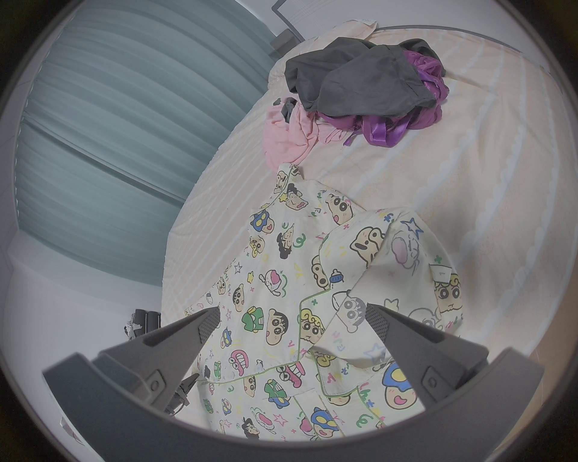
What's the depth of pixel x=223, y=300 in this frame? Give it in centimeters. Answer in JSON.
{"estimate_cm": 32.6}
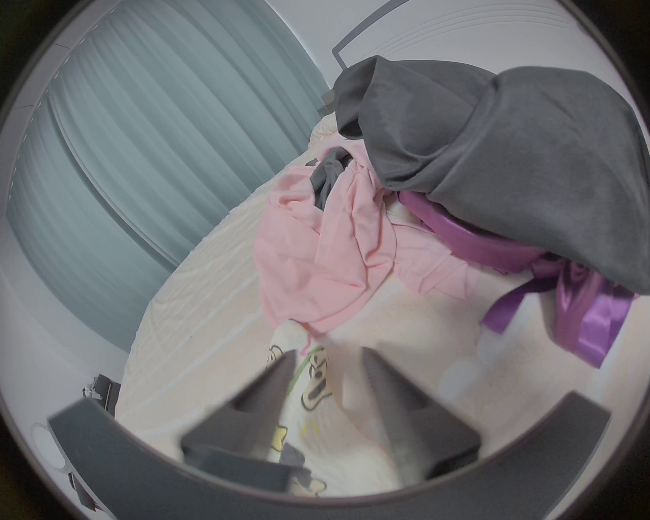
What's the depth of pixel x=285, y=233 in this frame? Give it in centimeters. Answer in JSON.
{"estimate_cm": 15.0}
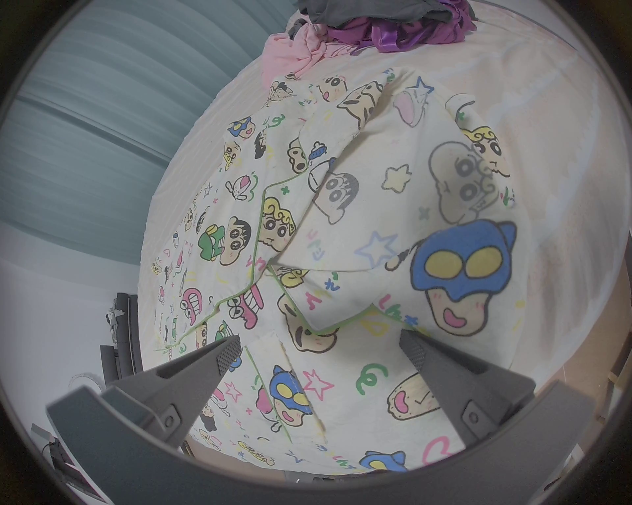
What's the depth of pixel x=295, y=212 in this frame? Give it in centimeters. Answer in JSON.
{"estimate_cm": 13.9}
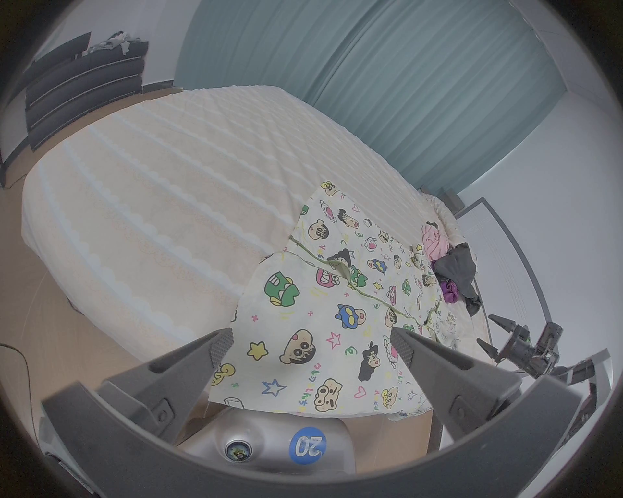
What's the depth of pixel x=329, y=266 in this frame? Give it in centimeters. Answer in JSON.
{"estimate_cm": 29.1}
